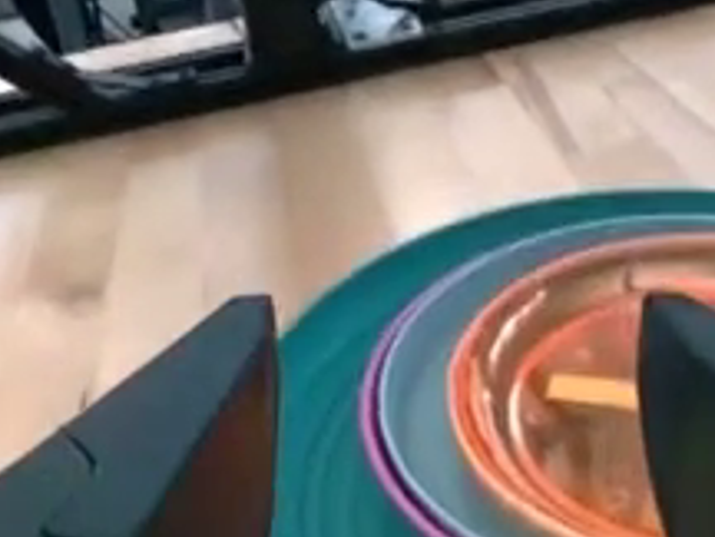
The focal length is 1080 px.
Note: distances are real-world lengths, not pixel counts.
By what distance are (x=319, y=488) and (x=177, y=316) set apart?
0.175 metres

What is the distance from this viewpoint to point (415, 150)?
57.1 centimetres

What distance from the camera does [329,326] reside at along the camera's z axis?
38.0 centimetres

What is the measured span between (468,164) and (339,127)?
3.79 inches

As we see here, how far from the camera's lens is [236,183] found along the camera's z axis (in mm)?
577

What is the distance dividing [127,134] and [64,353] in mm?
231

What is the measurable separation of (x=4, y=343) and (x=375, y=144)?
0.223 metres

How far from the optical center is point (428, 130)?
588mm

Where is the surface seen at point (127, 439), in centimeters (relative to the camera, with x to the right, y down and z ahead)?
(-1.6, 1.1, 7.3)

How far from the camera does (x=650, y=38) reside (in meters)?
0.647

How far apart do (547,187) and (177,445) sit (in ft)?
1.501

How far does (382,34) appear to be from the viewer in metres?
0.679

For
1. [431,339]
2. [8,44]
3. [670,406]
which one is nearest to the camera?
[670,406]

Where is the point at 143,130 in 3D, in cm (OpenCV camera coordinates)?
(-13.2, -8.5, 65.5)

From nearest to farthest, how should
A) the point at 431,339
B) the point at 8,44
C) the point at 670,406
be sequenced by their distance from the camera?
the point at 670,406 → the point at 431,339 → the point at 8,44

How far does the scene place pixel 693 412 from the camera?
3.60 inches

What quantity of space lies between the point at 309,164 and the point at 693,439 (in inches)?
19.60

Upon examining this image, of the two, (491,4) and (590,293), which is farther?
(491,4)

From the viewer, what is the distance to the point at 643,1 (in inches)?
26.54

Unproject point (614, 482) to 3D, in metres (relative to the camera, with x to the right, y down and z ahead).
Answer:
(0.071, 0.059, 0.302)

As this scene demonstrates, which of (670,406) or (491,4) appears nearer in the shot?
(670,406)

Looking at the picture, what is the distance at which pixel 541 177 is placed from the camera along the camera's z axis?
1.715ft
